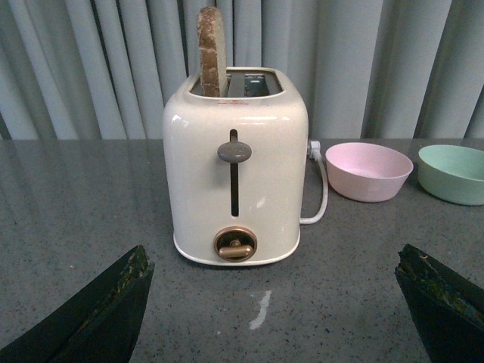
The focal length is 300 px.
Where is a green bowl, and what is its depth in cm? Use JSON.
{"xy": [442, 181], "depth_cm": 40.1}
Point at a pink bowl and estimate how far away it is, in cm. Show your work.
Position in the image: (379, 181)
Edges: (327, 166), (405, 179)
Size in pixels = sqrt((405 - 327)^2 + (179 - 166)^2) = 79 px
Real size: about 10.0 cm
Distance from the camera = focal length * real size / size in pixels = 300 * 10.0 / 79 = 38.0 cm
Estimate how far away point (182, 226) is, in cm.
27.5
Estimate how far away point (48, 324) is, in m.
0.065
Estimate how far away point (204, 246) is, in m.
0.275
